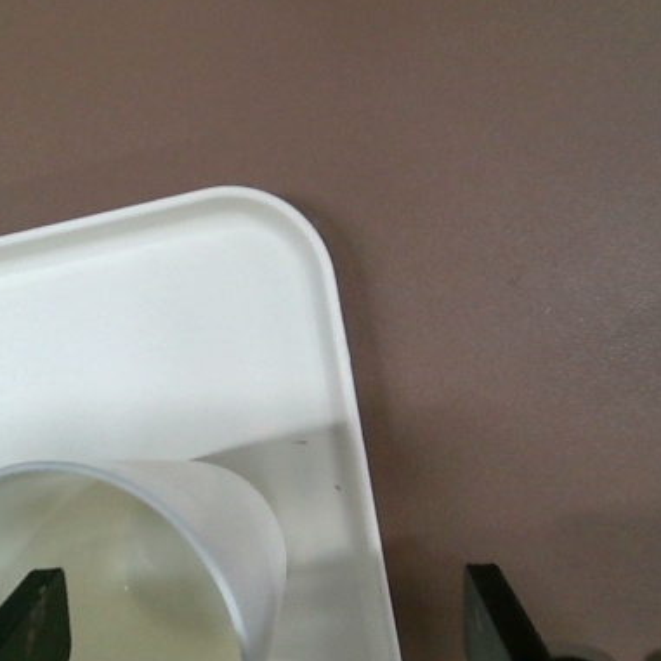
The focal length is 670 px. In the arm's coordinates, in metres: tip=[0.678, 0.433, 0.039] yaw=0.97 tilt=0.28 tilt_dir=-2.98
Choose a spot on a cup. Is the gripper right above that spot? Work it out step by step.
Cup: pixel (98, 592)
Spot straight below the gripper: (265, 576)
Gap right in the image ≈ -0.056 m
Gap up in the image ≈ -0.013 m
Image right, in the arm's axes = (cos(yaw), sin(yaw)) = (cos(0.97), sin(0.97)) = (0.565, 0.825)
Image up, in the arm's axes = (-sin(yaw), cos(yaw)) = (-0.825, 0.565)
Move = gap right × image right + gap up × image up = -0.056 × (0.565, 0.825) + (-0.013) × (-0.825, 0.565) = (-0.021, -0.054) m
New position = tip + move = (0.678, 0.433) + (-0.021, -0.054) = (0.657, 0.379) m
Length of the move = √((-0.021)² + (-0.054)²) = 0.058 m
Lined up (within 0.02 m)? 0.058 ≥ 0.02, so no
